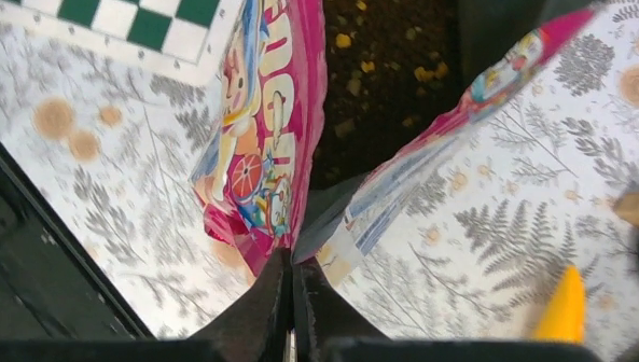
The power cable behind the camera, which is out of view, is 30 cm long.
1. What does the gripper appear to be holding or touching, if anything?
The dark gripper fingers appear to be touching the lower edge of a colourful, mostly pink printed bag.
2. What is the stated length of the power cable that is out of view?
The power cable is stated to be 30 cm long.
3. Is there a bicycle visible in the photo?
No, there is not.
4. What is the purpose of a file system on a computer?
A file system organises how data is stored on and retrieved from a storage device.
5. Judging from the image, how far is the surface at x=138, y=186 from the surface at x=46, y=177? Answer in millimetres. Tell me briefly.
Around 90 millimeters, point to point.
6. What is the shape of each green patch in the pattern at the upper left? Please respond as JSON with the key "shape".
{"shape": "square"}
